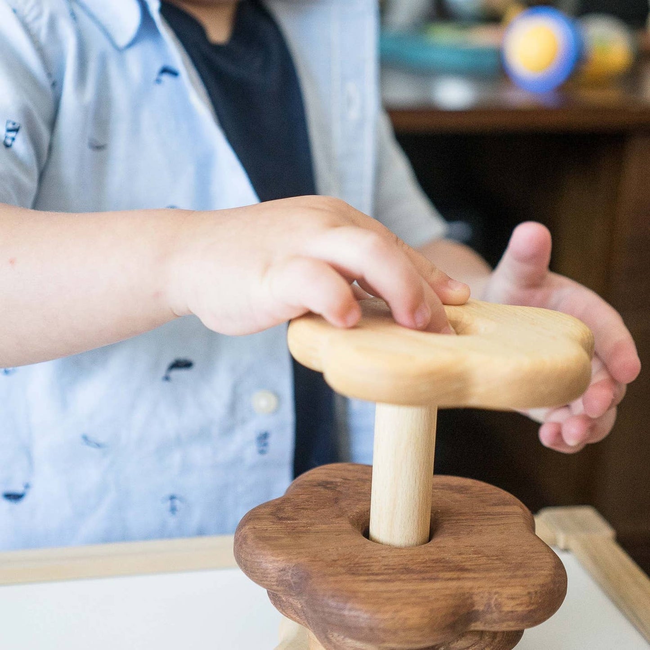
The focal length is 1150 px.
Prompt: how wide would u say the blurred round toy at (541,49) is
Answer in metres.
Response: 0.068 m.

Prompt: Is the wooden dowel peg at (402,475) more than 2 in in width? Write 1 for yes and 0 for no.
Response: 0

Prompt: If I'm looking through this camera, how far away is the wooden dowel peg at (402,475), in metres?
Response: 0.390 m.

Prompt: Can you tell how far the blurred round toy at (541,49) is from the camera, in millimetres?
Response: 912 mm.

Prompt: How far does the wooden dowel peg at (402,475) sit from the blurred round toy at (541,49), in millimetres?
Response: 606 mm.

